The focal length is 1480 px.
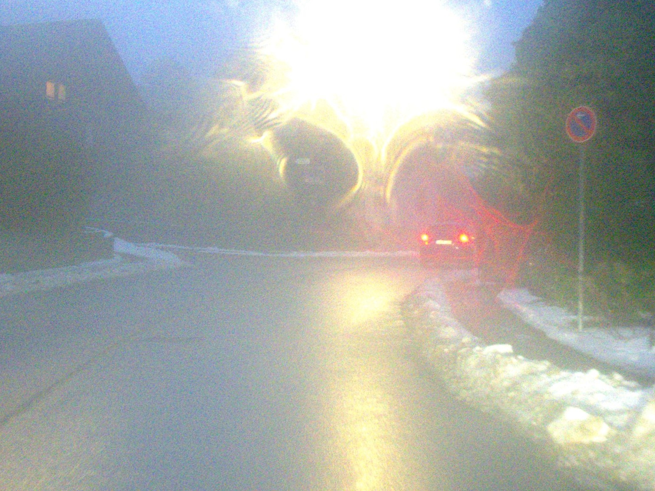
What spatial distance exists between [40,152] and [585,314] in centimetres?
1644

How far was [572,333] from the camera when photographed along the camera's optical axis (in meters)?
17.3

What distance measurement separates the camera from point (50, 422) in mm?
10578

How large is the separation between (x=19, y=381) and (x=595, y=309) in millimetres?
7300

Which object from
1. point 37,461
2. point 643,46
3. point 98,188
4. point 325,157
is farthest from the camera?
point 325,157

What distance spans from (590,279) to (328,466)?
918cm

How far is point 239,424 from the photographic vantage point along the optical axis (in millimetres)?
10594

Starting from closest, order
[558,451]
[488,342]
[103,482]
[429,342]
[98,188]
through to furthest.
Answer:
[103,482] → [558,451] → [488,342] → [429,342] → [98,188]

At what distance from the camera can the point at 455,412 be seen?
11.6m

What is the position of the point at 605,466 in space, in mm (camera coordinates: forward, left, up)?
(8970, -1677, -1325)

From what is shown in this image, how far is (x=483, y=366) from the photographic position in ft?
42.7

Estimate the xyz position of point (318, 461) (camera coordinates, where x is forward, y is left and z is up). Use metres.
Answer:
(9.17, 0.06, -1.32)

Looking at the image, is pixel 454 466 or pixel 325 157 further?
pixel 325 157

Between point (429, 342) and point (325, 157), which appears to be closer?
point (429, 342)

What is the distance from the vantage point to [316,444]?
9.47m

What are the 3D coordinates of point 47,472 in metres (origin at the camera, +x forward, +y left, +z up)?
(8.51, 1.60, -1.29)

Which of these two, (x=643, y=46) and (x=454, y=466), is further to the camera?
(x=643, y=46)

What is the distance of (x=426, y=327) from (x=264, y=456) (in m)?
10.1

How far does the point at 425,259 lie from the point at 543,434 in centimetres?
3765

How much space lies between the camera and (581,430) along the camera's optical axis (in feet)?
31.0

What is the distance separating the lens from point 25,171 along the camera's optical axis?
3058 cm

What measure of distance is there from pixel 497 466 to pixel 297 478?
1299mm

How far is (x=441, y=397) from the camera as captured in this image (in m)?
12.5
